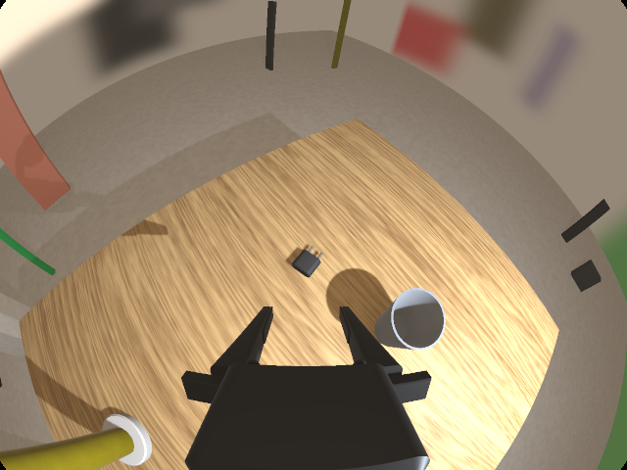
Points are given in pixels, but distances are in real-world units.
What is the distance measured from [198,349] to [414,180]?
55.7cm

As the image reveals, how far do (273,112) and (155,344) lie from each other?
2.21 meters

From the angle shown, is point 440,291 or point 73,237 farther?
point 73,237

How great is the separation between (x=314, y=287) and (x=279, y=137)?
1.75 metres

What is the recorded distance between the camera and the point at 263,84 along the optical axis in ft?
7.67

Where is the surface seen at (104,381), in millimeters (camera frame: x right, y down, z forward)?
(-343, 240, 234)

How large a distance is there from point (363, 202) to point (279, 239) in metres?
0.19

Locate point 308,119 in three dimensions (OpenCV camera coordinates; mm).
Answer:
(-49, -1053, 2031)

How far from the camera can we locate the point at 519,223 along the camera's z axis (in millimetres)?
1788

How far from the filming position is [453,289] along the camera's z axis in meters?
0.40

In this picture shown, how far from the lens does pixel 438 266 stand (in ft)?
1.37

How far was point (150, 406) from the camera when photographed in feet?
0.78

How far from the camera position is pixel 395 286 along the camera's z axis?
38.9 cm

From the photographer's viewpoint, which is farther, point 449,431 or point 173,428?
point 449,431

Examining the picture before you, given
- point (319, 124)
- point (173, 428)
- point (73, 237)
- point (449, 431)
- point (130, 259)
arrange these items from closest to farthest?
point (173, 428) → point (449, 431) → point (130, 259) → point (73, 237) → point (319, 124)

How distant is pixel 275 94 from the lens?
2.23 m

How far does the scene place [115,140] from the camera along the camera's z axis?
1.70 metres
